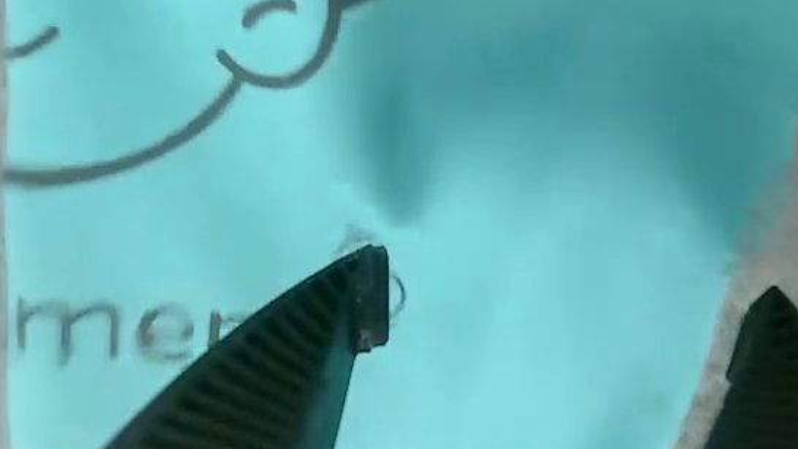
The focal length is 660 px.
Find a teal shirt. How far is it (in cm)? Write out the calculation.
Position in the image: (538, 103)
Opposite edges: (6, 159), (789, 159)
Size in pixels = 789 - 6 = 783 px
Actual size ≈ 18.0 cm
Distance = focal length · actual size / size in pixels = 660 · 18.0 / 783 = 15.2 cm
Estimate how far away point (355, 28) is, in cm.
14.0
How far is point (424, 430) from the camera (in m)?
0.173
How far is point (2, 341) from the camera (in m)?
0.179
